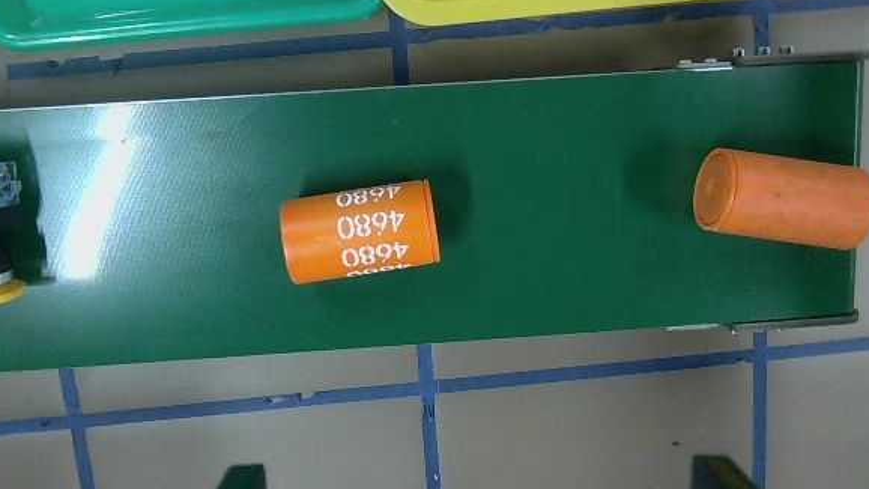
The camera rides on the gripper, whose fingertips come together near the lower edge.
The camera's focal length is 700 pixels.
**In the gripper frame, how far must I translate up or down so I'm aligned with the orange cylinder at pixel (370, 230)? Use a full sentence.**
According to the wrist camera, the orange cylinder at pixel (370, 230) sits relative to the claw's center line at 1.2 inches up.

**Determine if the end effector, advanced 20 inches along its pointing direction, would still be short of the orange cylinder at pixel (370, 230). Yes or no?**
no

**What is the lateral distance, with direction, from the gripper tips to the orange cylinder at pixel (370, 230)? Use a full sentence.**
The side-to-side move that centers the gripper on the orange cylinder at pixel (370, 230) is 1.6 inches left.

